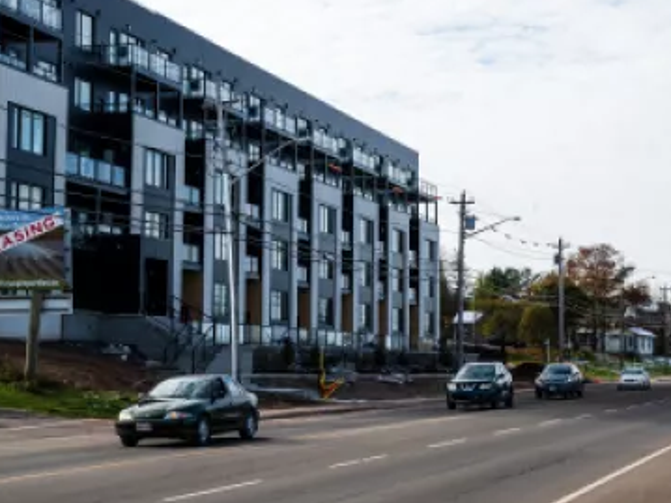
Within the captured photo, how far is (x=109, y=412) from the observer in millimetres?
36570

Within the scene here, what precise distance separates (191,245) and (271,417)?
24976mm

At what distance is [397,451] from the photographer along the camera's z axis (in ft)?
80.0

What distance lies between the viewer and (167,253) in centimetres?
5882

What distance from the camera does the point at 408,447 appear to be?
2539 centimetres

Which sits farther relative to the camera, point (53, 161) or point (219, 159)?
point (219, 159)

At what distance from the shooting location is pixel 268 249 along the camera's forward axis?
6908 centimetres

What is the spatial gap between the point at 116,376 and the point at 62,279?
254 inches

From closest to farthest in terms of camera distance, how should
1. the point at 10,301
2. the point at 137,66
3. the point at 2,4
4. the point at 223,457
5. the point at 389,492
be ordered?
the point at 389,492 → the point at 223,457 → the point at 10,301 → the point at 2,4 → the point at 137,66

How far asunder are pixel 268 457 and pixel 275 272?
47688 mm

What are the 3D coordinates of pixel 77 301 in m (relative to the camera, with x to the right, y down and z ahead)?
(-11.44, 2.23, 56.10)

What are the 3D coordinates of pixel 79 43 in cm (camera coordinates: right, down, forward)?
(-1158, -939, 5676)

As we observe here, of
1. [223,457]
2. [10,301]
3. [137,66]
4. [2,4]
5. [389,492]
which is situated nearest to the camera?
[389,492]

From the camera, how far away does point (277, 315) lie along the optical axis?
232 feet

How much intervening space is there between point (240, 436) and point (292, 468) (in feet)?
24.7

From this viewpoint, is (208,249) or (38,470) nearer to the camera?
(38,470)

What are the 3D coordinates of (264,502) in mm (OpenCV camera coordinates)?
(-877, 3097, 15698)

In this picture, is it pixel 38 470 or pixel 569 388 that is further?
pixel 569 388

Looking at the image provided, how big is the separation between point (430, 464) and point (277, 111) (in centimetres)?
5255

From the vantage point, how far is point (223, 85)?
68.8 meters

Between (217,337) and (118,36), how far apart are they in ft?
49.7

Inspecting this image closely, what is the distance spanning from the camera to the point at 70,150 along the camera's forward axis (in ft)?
181

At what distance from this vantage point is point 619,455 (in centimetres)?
2444
